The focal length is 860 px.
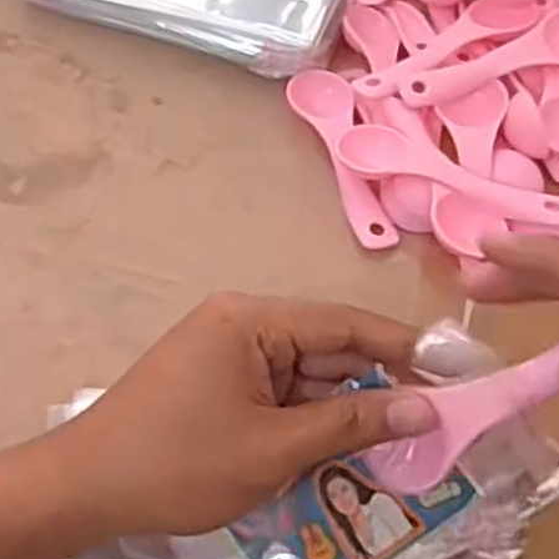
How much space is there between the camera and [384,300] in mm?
434

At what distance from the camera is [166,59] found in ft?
1.634

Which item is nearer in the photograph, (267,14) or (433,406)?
(433,406)

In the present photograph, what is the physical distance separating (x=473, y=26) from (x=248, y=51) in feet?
0.409

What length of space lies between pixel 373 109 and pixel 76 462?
10.15 inches

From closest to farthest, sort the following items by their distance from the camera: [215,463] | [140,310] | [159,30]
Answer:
[215,463] → [140,310] → [159,30]

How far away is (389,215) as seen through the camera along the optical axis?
17.75 inches

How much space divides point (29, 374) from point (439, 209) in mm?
210

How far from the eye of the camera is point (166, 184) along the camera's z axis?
1.494 ft

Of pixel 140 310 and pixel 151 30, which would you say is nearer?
pixel 140 310

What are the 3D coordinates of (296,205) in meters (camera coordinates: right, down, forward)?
(0.008, -0.039, 0.456)

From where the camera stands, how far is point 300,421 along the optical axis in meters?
0.324

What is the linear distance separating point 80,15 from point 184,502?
12.38 inches

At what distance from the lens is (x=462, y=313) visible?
432 millimetres

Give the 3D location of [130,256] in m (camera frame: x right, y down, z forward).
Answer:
(-0.075, -0.012, 0.432)

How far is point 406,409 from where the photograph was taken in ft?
1.100

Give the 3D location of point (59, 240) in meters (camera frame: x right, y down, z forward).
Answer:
(-0.114, -0.020, 0.436)

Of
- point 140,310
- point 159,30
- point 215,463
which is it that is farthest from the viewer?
point 159,30

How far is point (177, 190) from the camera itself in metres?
0.454

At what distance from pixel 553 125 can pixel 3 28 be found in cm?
31.8

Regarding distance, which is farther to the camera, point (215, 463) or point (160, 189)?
point (160, 189)

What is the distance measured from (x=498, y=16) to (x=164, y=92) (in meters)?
0.190

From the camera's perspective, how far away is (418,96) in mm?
468
